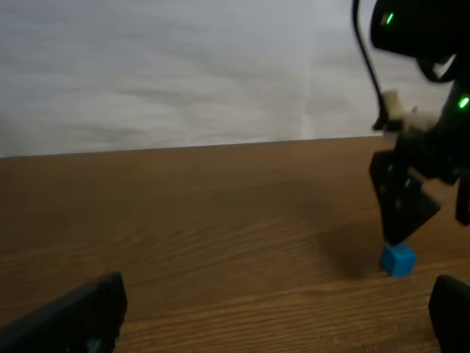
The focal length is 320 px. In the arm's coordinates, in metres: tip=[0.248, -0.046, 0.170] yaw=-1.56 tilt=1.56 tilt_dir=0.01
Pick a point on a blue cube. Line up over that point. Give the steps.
Blue cube: pixel (397, 255)
Spot straight below the gripper: below the image
Offset right in the image ~ 0.129 m
Offset up in the image ~ 0.207 m
Image right, in the arm's axes = (cos(yaw), sin(yaw)) = (cos(-1.56), sin(-1.56)) = (0.011, -1.000)
Image up, in the arm's axes = (-sin(yaw), cos(yaw)) = (1.000, 0.011)
Move = offset right * image right + offset up * image up = 0.129 * (0.011, -1.000) + 0.207 * (1.000, 0.011) = (0.208, -0.127) m
Goal = tip + move = (0.248, -0.046) + (0.208, -0.127) = (0.456, -0.173) m
Distance to move = sqrt(0.208**2 + (-0.127)**2) = 0.244 m
Lined up before the move (within 0.02 m)? 0.244 >= 0.02, so no
